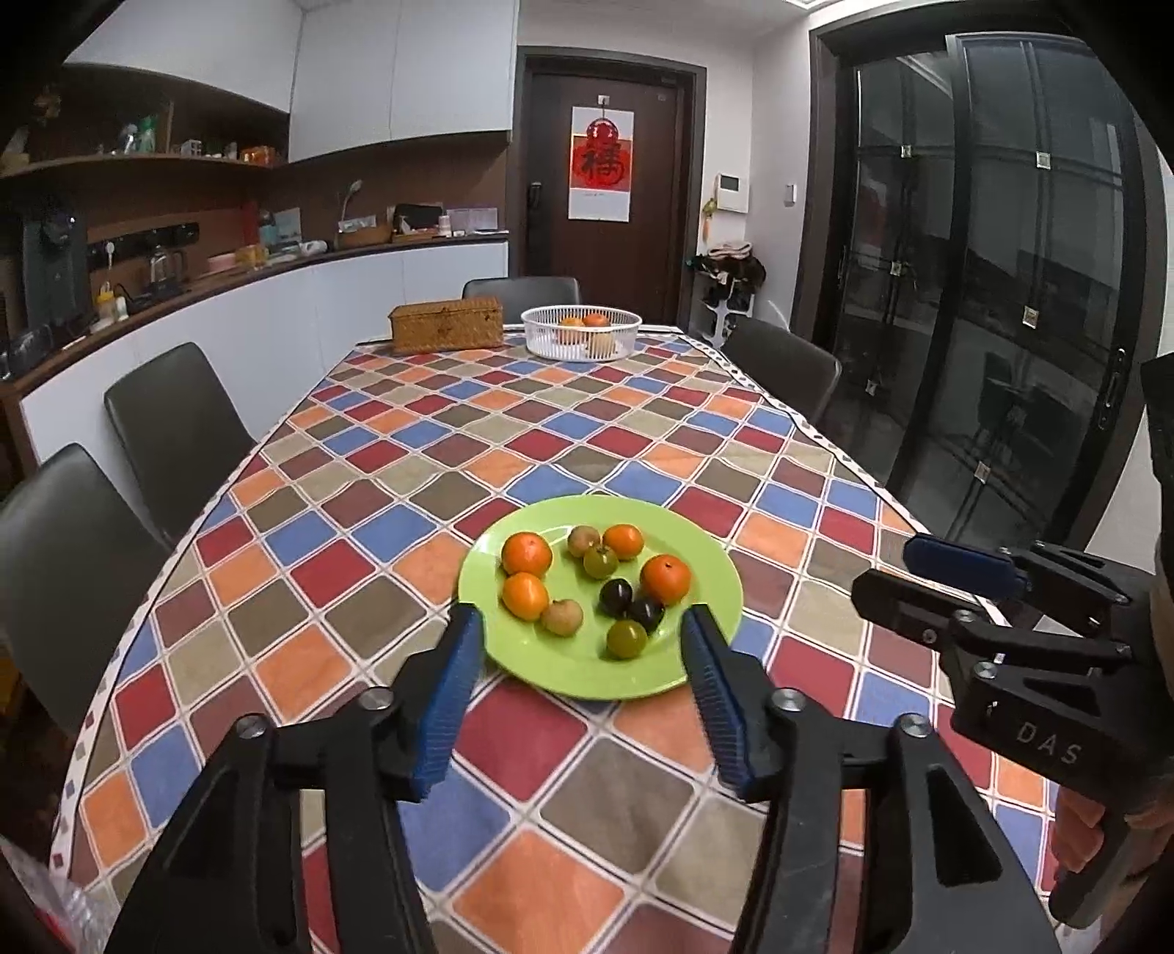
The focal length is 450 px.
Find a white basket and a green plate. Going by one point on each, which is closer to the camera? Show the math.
White basket: at (556, 343), depth ~ 85.9 cm
Green plate: at (577, 667), depth ~ 27.9 cm
Depths: 27.9 < 85.9
Answer: green plate
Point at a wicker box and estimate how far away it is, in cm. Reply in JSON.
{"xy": [467, 323], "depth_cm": 91.4}
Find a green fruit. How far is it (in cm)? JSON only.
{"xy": [625, 637], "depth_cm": 28.7}
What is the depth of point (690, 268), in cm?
213.1
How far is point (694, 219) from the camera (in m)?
1.980
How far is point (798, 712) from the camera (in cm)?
7.4
